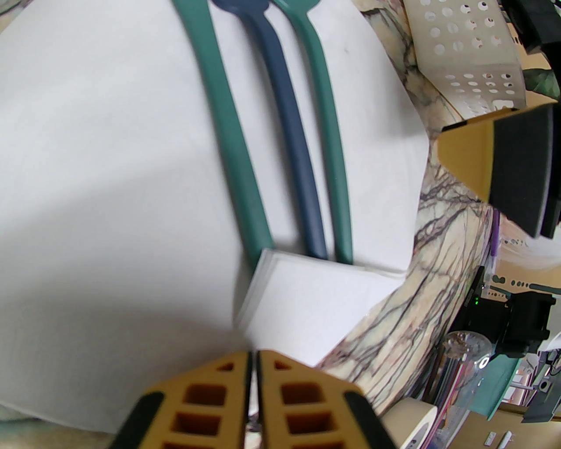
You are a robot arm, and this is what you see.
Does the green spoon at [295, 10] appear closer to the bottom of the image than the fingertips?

no

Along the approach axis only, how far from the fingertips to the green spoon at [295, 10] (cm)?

around 5.0 cm

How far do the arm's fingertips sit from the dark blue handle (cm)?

around 11.2 cm

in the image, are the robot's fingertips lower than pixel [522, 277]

yes

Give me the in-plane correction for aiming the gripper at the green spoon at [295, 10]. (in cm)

right 2.2 cm, then up 11.0 cm

